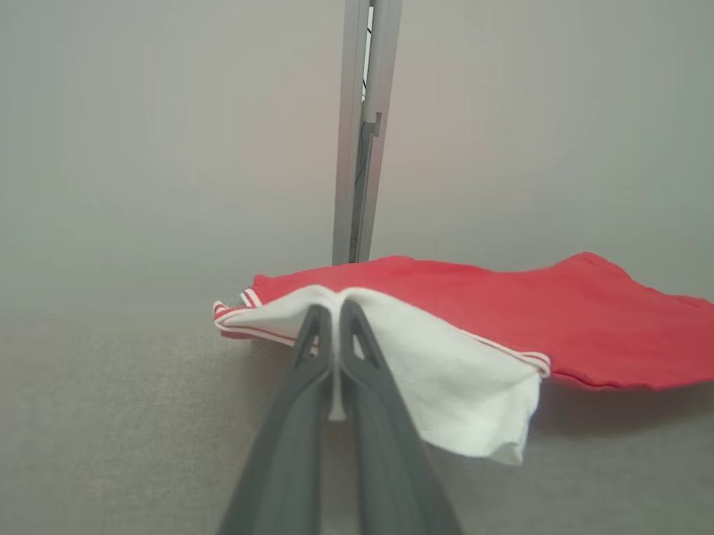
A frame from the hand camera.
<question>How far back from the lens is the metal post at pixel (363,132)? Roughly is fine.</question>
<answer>~58 cm</answer>
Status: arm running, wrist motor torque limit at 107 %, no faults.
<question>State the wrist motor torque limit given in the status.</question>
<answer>107 %</answer>
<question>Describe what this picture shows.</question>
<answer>A gripper reaches toward a crumpled red and white piece of fabric on a grey surface, with a grey post standing behind it.</answer>
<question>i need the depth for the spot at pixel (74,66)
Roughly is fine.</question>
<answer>~45 cm</answer>
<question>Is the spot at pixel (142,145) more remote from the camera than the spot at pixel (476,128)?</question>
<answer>No</answer>
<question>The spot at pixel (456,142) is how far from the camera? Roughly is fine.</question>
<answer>~61 cm</answer>
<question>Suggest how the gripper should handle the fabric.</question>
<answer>Pinch a fold firmly and lift slowly.</answer>
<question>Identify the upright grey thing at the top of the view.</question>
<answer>It is a grey metal post with a slot running along it.</answer>
